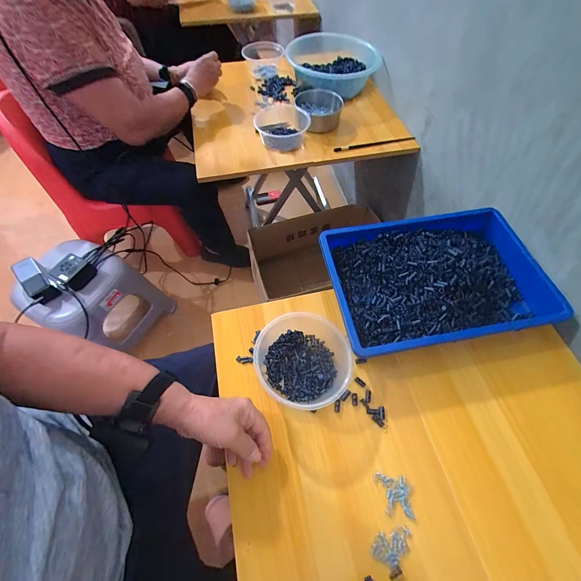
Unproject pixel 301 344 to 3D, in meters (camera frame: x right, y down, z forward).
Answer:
(0.019, 0.091, 0.475)

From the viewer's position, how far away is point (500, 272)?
0.53 metres

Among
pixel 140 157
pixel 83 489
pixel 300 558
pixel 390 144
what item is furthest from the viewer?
pixel 140 157

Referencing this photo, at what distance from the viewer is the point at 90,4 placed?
80.6 centimetres

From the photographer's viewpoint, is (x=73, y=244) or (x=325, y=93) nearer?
(x=325, y=93)

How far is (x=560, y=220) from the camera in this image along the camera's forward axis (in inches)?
18.72

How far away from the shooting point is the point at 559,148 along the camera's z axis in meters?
0.46

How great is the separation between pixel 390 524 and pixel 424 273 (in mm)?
375

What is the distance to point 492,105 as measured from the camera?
1.863ft

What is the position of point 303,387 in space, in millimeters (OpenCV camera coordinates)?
(19, 150, 436)

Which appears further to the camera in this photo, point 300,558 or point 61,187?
point 61,187

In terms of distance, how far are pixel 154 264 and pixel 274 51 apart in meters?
0.91

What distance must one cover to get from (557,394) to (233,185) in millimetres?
1381

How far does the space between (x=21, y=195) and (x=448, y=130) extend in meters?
1.90

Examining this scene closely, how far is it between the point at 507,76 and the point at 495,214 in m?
0.25

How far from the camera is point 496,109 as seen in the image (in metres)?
0.56

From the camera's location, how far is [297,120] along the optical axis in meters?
0.83

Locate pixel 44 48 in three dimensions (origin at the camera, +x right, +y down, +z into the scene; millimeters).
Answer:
(-523, -516, 604)

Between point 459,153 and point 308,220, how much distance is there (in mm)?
548

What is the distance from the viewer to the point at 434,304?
488 mm

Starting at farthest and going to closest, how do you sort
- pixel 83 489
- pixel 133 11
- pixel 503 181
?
pixel 133 11 → pixel 503 181 → pixel 83 489

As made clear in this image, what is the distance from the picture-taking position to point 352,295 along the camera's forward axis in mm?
533

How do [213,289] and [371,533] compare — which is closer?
[371,533]
